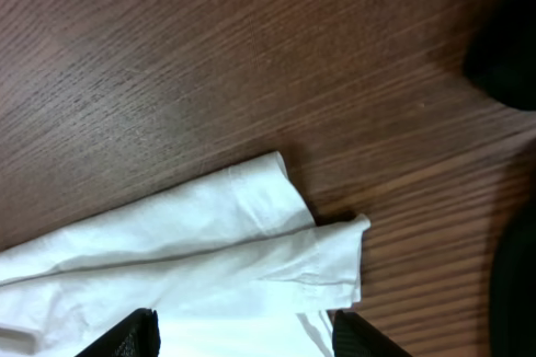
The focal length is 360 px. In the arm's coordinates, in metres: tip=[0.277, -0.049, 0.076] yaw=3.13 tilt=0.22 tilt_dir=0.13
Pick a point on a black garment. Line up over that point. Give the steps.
Black garment: at (532, 60)
Spot straight below the gripper: (285, 193)
Gap right in the picture: about 0.077 m
Gap up in the picture: about 0.063 m
Picture right, in the arm's axes = (cos(yaw), sin(yaw)) = (cos(3.13), sin(3.13)) = (-1.000, 0.012)
Picture up, in the arm's axes = (-sin(yaw), cos(yaw)) = (-0.012, -1.000)
Move = gap right * picture right + gap up * picture up = 0.077 * (-1.000, 0.012) + 0.063 * (-0.012, -1.000) = (-0.078, -0.062) m
New position = tip + move = (0.277, -0.049) + (-0.078, -0.062) = (0.199, -0.111) m
Length of the move = sqrt((-0.078)^2 + (-0.062)^2) = 0.100 m
Already lined up (within 0.02 m)? 0.100 >= 0.02, so no
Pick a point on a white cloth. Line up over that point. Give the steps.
White cloth: at (213, 253)
Spot straight below the gripper: (285, 193)
Gap right in the picture: about -0.038 m
Gap up in the picture: about -0.041 m
Picture right, in the arm's axes = (cos(yaw), sin(yaw)) = (cos(3.13), sin(3.13)) = (-1.000, 0.012)
Picture up, in the arm's axes = (-sin(yaw), cos(yaw)) = (-0.012, -1.000)
Move = gap right * picture right + gap up * picture up = -0.038 * (-1.000, 0.012) + (-0.041) * (-0.012, -1.000) = (0.038, 0.041) m
New position = tip + move = (0.277, -0.049) + (0.038, 0.041) = (0.315, -0.008) m
Length of the move = sqrt(0.038^2 + 0.041^2) = 0.056 m
Already lined up (within 0.02 m)? 0.056 >= 0.02, so no
